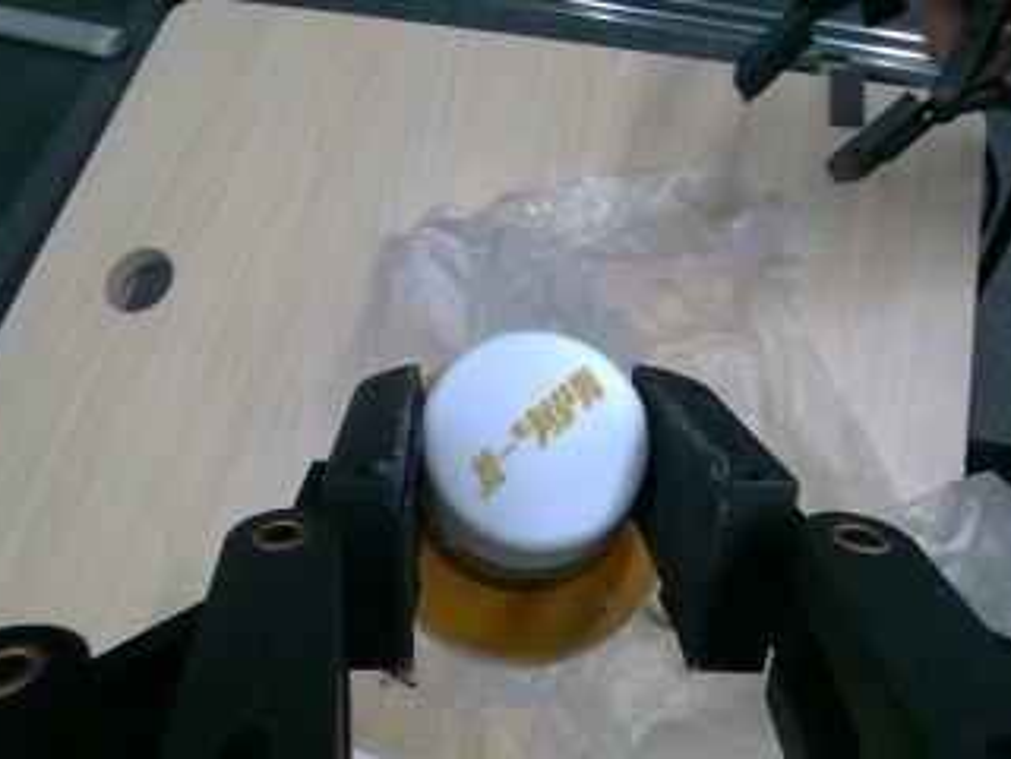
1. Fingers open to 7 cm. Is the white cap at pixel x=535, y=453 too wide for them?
nope
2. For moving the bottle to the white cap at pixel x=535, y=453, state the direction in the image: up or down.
up
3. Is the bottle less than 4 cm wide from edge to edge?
yep
